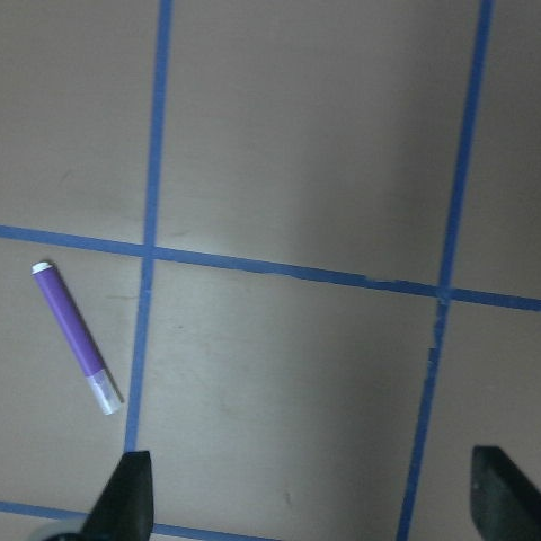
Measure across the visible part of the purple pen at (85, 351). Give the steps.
Real span ≈ 13.5 cm
Endpoints: (40, 263), (116, 411)
Span in pixels = √((116 − 40)² + (411 − 263)²) = 166 px
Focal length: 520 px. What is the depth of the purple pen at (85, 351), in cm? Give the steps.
Depth = focal length × real span ÷ span in pixels = 520 × 13.5 ÷ 166 = 42.3 cm
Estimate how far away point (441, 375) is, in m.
0.435
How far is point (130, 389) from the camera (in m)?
0.438
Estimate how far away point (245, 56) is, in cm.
40.2
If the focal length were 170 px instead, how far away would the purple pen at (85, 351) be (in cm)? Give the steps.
Depth = focal length × real span ÷ span in pixels = 170 × 13.5 ÷ 166 = 13.8 cm
